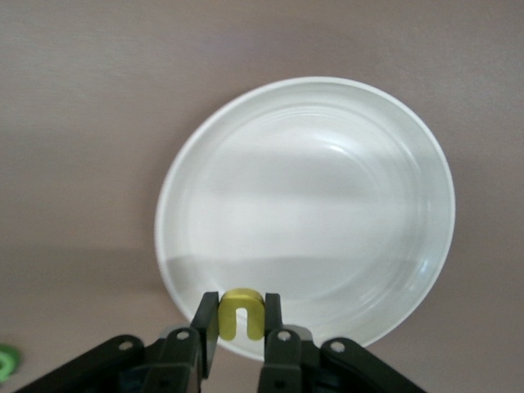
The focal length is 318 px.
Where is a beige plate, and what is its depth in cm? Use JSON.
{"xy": [311, 204], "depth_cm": 22.3}
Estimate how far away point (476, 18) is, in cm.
20.8
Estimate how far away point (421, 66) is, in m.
0.212
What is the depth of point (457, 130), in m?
0.226
